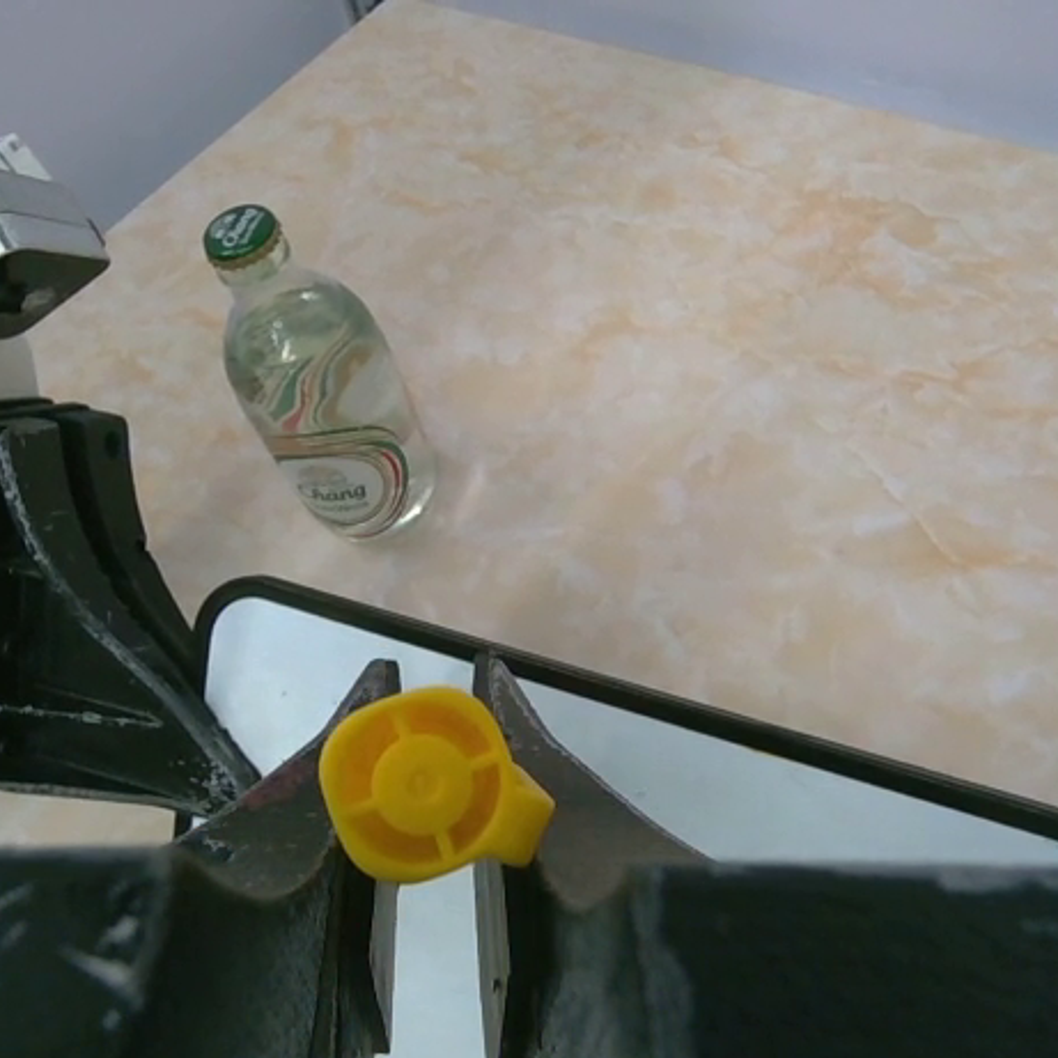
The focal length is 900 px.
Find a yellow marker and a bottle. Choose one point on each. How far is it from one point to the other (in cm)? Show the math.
Yellow marker: at (428, 792), depth ≈ 8.0 cm
Bottle: at (310, 366), depth ≈ 33.9 cm
Offset in the image plane ≈ 10.8 cm
Depth offset = 33.9 − 8.0 = 25.9 cm
Total distance = √(offset in the image plane² + depth offset²) = √(10.8² + 25.9²) = 28.1 cm
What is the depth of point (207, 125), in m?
0.700
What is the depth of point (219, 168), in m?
0.636
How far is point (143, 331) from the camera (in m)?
0.560
